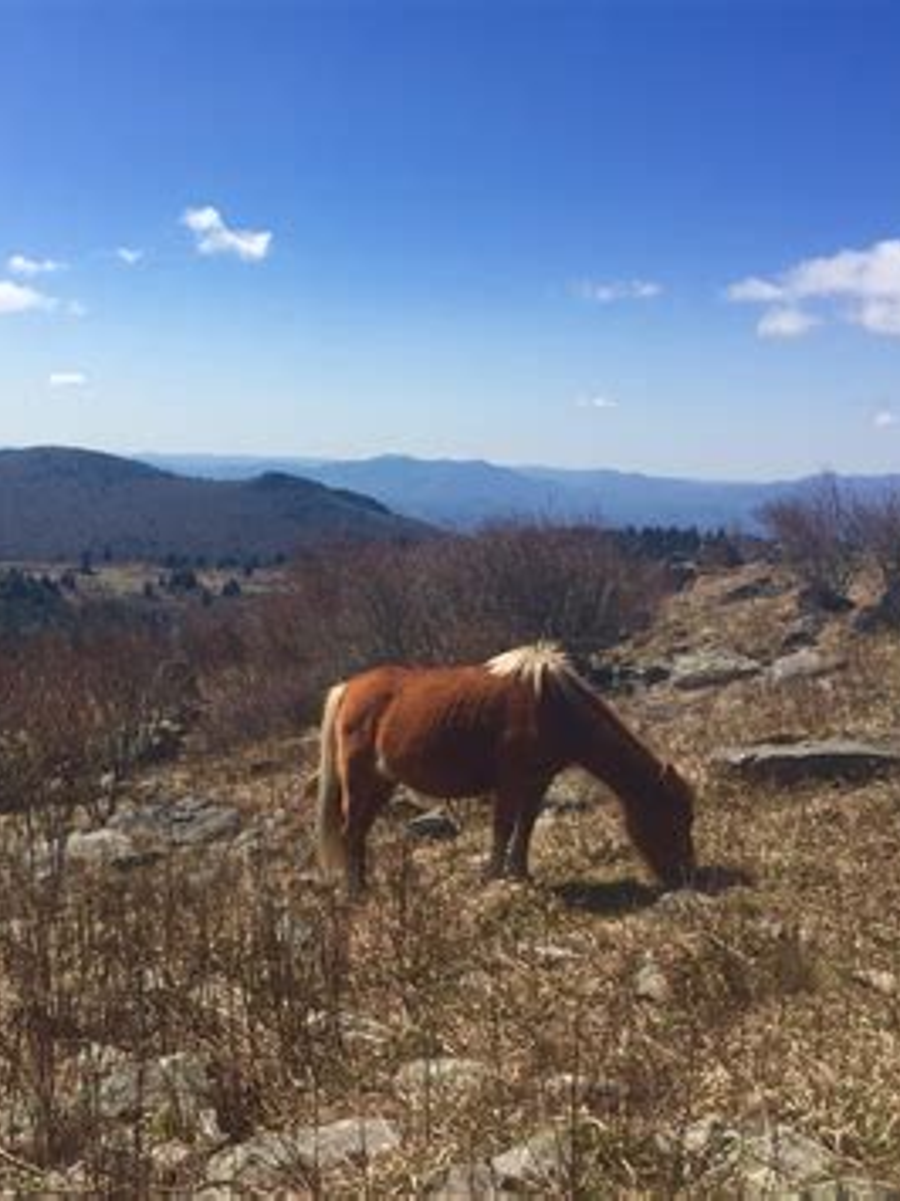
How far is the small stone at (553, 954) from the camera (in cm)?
707.0
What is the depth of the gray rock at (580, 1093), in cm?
479.5
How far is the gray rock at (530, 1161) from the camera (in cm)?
428.5
